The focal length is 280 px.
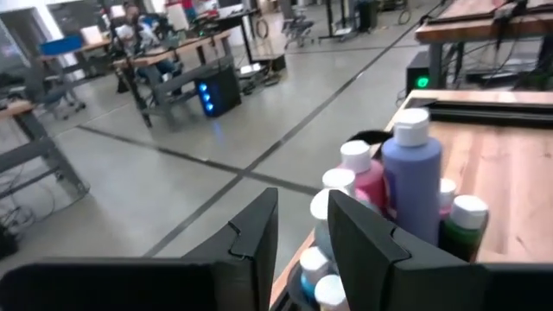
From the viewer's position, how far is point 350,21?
5.606 meters

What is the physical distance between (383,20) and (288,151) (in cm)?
498.3

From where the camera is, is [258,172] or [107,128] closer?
[258,172]

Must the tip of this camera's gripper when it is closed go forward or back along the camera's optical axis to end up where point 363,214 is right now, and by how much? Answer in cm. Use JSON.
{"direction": "back", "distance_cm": 2.8}

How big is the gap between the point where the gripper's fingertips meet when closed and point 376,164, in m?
0.189

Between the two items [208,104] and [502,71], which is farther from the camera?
[208,104]

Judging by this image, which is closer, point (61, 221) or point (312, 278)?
point (312, 278)

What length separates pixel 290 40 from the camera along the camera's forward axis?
5.863m

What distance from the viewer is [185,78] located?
10.699 feet

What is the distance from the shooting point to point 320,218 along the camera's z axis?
0.175 metres

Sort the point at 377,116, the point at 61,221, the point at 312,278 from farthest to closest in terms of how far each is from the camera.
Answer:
the point at 377,116
the point at 61,221
the point at 312,278

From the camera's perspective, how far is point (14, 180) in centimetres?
232.4

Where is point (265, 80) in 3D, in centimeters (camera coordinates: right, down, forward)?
(-18.7, -114.8, 416.9)

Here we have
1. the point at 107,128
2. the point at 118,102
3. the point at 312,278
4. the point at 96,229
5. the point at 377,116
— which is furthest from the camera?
the point at 118,102

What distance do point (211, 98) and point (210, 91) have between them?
0.264 ft

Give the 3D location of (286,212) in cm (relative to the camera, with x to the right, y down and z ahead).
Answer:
(5.0, 33.5, 170.4)

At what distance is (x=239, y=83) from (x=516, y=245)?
12.783ft

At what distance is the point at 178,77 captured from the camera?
10.624 ft

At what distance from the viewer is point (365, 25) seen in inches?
216.87

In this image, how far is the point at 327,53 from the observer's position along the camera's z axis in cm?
488.0

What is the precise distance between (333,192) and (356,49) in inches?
204.74

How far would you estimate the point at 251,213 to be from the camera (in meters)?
0.082

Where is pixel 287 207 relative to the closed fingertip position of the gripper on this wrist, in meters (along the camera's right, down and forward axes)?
(0.046, 0.291, 1.634)

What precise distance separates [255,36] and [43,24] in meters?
3.359

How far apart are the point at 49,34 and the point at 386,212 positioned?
598.9cm

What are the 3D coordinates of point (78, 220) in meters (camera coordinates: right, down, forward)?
(-1.498, 0.471, 2.073)

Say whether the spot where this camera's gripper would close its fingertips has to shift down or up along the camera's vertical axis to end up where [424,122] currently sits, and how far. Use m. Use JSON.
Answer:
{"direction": "up", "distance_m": 0.048}
